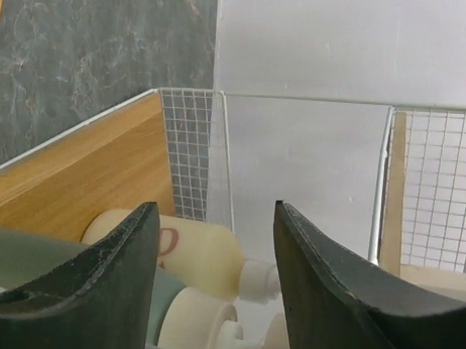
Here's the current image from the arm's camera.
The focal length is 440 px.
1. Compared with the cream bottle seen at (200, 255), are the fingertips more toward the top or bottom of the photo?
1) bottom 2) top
2
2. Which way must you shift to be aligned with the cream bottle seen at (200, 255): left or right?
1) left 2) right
1
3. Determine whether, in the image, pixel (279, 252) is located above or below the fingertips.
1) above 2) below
2
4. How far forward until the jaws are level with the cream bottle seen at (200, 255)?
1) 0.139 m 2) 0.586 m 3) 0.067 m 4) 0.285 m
3
